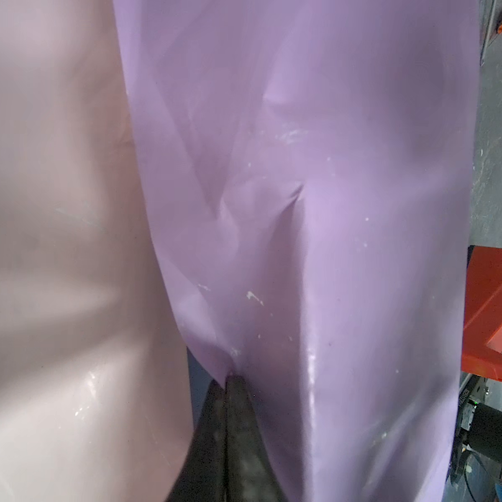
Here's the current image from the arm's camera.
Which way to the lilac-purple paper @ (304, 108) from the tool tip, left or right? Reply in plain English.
Relative to my fingers, the lilac-purple paper @ (304, 108) is on my right.
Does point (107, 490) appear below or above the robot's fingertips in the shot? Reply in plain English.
Point (107, 490) appears below the robot's fingertips in the shot.
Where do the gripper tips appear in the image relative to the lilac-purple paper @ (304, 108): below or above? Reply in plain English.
In the image, the gripper tips are below the lilac-purple paper @ (304, 108).
